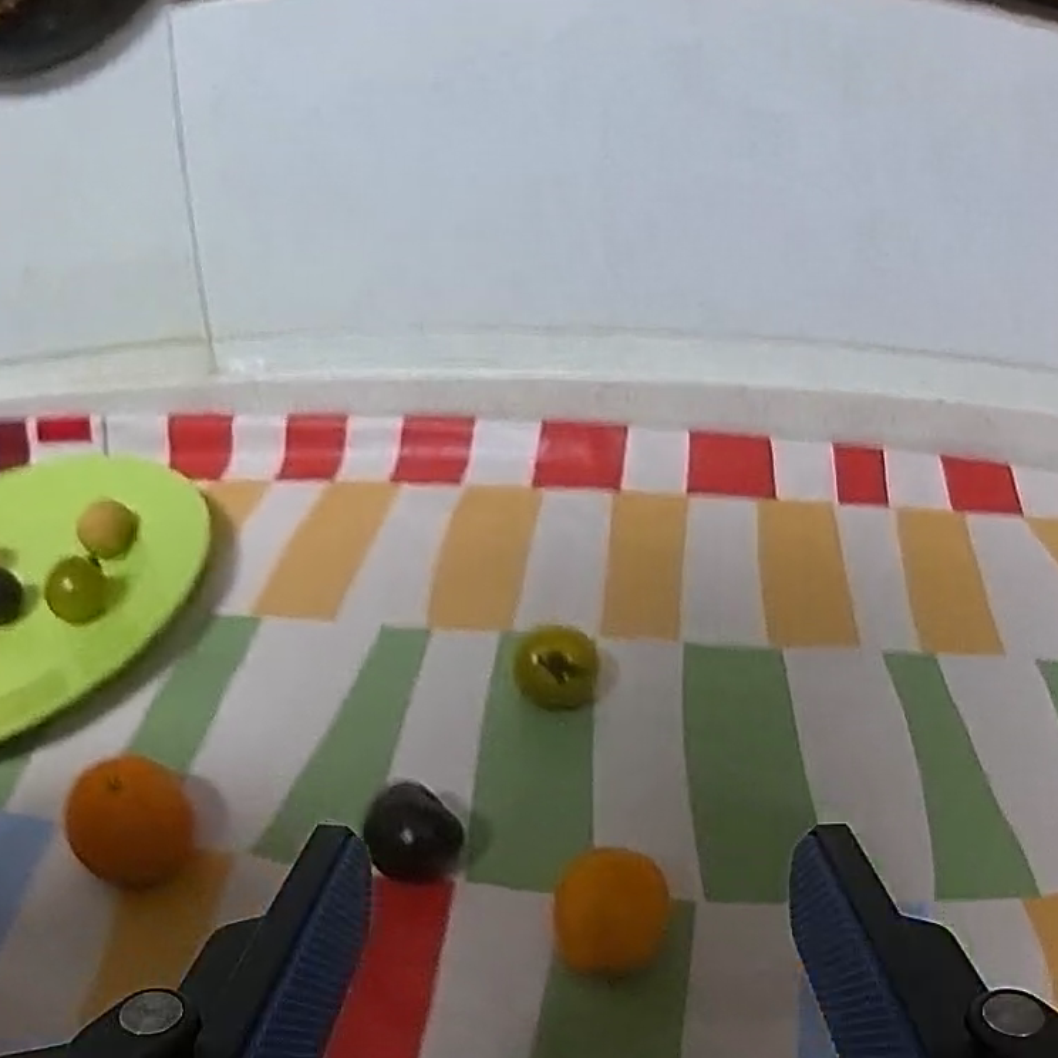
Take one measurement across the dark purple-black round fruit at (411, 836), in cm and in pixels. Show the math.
Real span ≈ 3.1 cm
Endpoints: (372, 797), (450, 875)
Apparent span = √((450 − 372)² + (875 − 797)²) = 110 px
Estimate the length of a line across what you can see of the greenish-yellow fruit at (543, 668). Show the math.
Real span ≈ 3.0 cm
Endpoints: (512, 668), (600, 668)
Apparent span = 600 − 512 = 88 px
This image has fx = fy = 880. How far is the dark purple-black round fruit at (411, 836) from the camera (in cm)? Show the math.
Distance from the camera = focal length × real span ÷ apparent span = 880 × 3.1 ÷ 110 = 24.8 cm
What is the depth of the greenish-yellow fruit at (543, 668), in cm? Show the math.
Distance from the camera = focal length × real span ÷ apparent span = 880 × 3.0 ÷ 88 = 30.0 cm
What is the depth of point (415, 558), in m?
0.375
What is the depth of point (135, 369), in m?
0.441
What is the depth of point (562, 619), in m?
0.342
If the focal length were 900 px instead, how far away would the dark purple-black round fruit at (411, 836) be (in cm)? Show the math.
Distance from the camera = focal length × real span ÷ apparent span = 900 × 3.1 ÷ 110 = 25.4 cm
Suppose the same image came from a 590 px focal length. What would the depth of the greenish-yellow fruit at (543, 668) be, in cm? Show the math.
Distance from the camera = focal length × real span ÷ apparent span = 590 × 3.0 ÷ 88 = 20.1 cm
